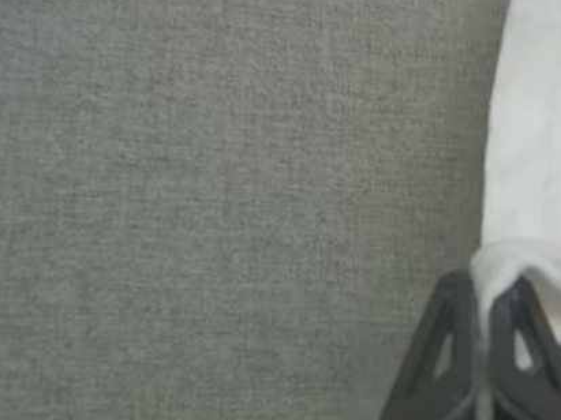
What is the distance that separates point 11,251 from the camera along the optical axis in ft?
0.49

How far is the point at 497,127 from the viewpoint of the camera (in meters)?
0.15

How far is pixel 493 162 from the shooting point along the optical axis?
14.6 centimetres

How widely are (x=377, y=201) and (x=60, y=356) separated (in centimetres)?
7.2

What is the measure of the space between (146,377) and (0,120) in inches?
2.46

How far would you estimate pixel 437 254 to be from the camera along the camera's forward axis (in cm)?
15.1

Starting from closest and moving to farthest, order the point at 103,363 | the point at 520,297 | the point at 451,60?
1. the point at 520,297
2. the point at 103,363
3. the point at 451,60

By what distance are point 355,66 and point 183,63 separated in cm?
3.9

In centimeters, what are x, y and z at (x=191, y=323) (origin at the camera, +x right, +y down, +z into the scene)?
(-1.8, 2.4, 14.7)

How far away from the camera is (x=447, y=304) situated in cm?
9.1

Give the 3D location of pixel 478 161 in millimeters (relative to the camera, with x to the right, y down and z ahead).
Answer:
(48, -12, 157)

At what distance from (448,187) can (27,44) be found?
9.8 centimetres

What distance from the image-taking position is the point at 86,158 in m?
0.16

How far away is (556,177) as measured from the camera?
0.14 metres

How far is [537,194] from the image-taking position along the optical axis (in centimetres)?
14.2

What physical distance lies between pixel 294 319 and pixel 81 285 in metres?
0.04

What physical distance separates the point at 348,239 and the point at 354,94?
36 mm

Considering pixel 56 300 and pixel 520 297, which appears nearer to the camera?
pixel 520 297

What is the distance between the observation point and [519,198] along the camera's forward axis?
0.14 m

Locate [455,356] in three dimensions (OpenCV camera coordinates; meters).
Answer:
(0.022, 0.019, 0.081)

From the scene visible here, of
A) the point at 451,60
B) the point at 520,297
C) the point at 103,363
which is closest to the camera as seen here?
the point at 520,297
